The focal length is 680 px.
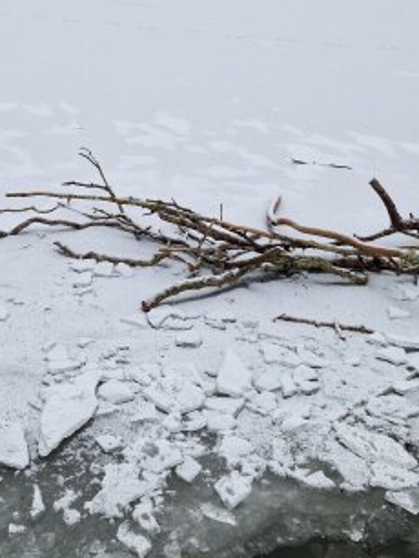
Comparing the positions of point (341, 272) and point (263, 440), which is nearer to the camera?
point (263, 440)

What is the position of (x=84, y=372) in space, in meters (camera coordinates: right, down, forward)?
(-0.58, 0.43, 3.19)

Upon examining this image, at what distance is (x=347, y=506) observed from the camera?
105 inches

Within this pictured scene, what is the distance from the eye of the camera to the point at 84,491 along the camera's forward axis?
266 centimetres

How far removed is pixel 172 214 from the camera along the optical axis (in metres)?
4.30

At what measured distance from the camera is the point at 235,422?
300 centimetres

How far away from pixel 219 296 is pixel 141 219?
104cm

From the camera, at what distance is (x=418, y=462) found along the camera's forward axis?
2.86 meters

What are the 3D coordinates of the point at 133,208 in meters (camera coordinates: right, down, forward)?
(-0.53, -0.50, 4.70)

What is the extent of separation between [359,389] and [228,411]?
618 mm

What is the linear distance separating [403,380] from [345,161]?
109 inches

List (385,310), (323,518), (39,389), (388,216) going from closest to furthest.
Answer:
(323,518) < (39,389) < (385,310) < (388,216)

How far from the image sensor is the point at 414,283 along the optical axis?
3972 mm

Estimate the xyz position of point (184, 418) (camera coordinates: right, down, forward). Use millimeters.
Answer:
(-112, 586, 3010)

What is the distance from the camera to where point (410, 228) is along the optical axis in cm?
429

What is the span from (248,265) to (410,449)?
52.6 inches

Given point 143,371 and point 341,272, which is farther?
point 341,272

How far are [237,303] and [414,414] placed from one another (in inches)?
43.4

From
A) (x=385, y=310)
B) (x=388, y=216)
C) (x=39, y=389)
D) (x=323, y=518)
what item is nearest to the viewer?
(x=323, y=518)

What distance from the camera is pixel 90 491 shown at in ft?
8.73

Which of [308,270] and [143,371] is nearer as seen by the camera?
[143,371]

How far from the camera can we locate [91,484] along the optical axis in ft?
8.82

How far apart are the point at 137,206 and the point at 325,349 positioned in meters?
1.83
